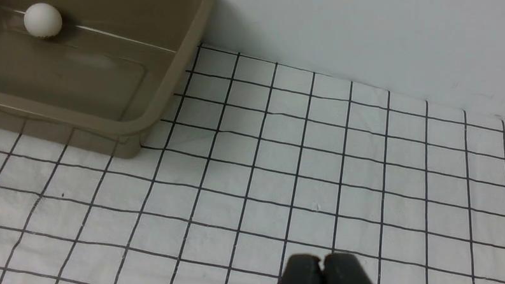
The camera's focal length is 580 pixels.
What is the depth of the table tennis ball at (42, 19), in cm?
64.6
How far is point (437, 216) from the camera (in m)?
0.613
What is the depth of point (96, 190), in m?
0.569
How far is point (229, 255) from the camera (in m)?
0.549
